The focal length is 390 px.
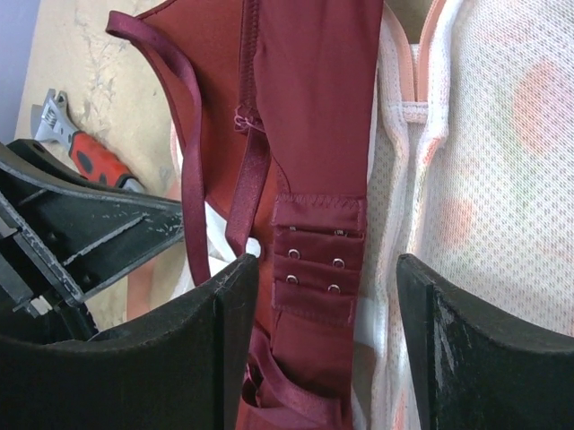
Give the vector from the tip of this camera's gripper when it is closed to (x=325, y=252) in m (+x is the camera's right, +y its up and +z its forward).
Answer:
(0.000, 0.003, 0.008)

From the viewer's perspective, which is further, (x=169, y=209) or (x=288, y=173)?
(x=169, y=209)

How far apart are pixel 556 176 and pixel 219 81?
16.2 cm

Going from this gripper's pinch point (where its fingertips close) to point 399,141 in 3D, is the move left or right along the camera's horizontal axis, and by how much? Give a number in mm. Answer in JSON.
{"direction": "right", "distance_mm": 31}

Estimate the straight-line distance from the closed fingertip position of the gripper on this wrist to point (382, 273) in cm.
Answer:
2.7

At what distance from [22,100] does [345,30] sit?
52.1 cm

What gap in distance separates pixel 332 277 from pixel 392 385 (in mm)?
52

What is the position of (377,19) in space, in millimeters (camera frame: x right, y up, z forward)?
(34, 74, 144)

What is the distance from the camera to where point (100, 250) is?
9.45 inches

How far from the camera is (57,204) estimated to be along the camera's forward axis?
23.1cm

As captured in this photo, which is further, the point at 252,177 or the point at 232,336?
the point at 252,177

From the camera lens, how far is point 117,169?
0.336 meters

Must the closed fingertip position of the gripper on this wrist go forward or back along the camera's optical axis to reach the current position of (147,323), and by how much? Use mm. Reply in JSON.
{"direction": "back", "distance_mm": 63}

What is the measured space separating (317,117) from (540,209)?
0.301 ft

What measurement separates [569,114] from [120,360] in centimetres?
15.5

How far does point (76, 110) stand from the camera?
0.417m

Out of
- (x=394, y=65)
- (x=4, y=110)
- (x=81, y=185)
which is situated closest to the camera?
(x=394, y=65)

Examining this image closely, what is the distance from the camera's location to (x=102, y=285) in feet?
0.788

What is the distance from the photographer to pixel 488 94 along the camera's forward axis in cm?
14.6

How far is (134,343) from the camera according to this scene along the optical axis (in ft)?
0.223

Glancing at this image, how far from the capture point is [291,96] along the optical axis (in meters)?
0.158

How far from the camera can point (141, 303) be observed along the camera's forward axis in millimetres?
329

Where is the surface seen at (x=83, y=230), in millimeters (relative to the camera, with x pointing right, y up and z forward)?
(-116, -9, 237)

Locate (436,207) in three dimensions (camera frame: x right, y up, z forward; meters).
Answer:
(0.065, 0.003, 0.164)

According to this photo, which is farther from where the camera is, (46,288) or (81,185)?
(81,185)

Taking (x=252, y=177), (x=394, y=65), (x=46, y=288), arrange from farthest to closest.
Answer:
(x=46, y=288)
(x=252, y=177)
(x=394, y=65)

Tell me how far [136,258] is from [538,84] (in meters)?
0.226
